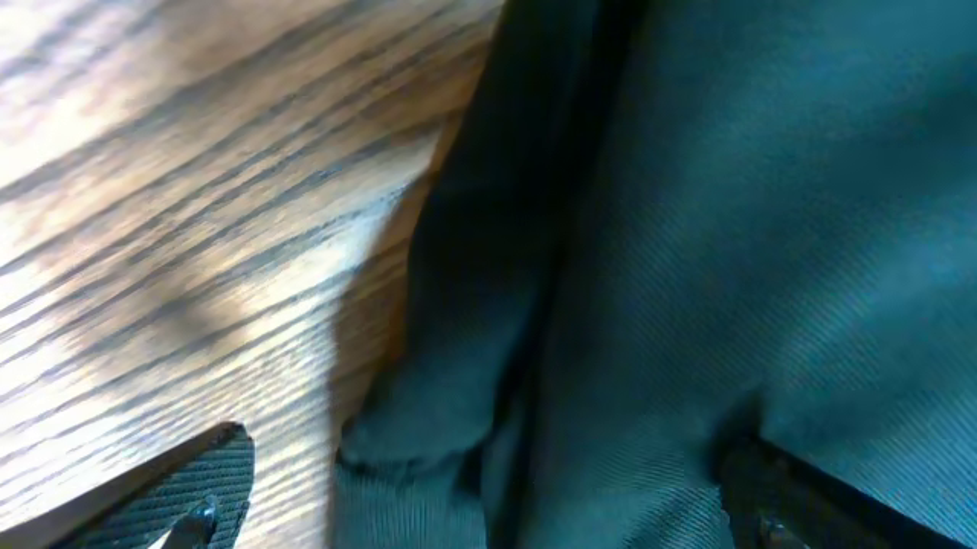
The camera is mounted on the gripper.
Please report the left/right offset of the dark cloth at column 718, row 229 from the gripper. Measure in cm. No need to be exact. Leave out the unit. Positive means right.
+4

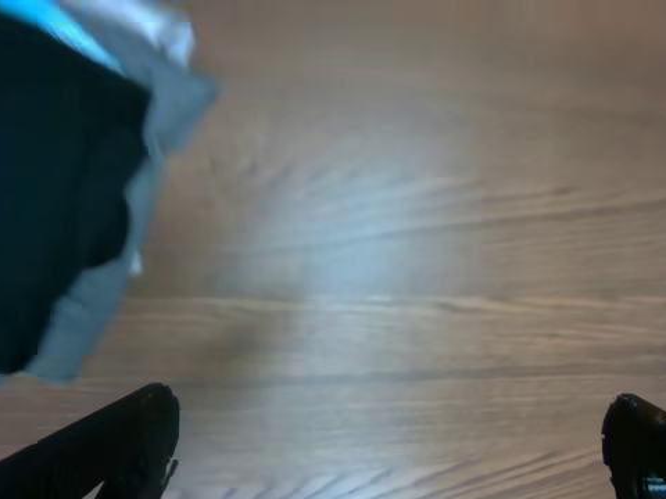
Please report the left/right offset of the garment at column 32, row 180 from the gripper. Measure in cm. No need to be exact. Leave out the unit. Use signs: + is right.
-20

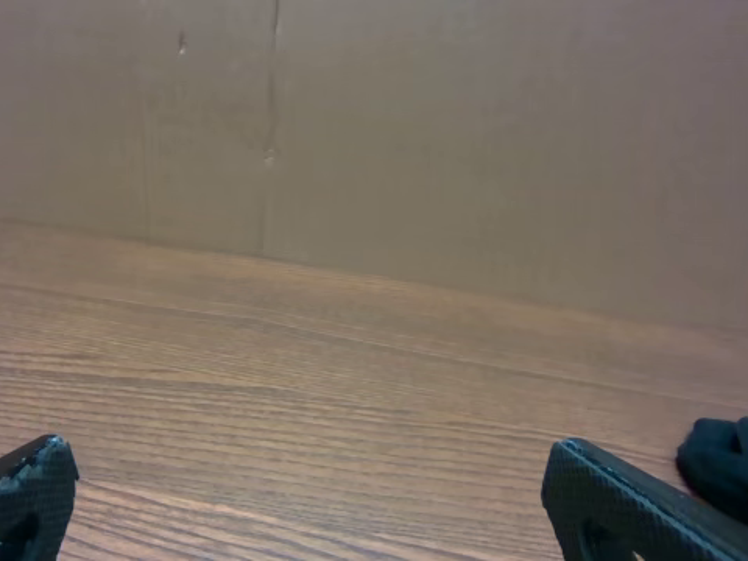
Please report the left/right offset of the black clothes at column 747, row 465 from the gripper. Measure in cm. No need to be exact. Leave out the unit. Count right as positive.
+31

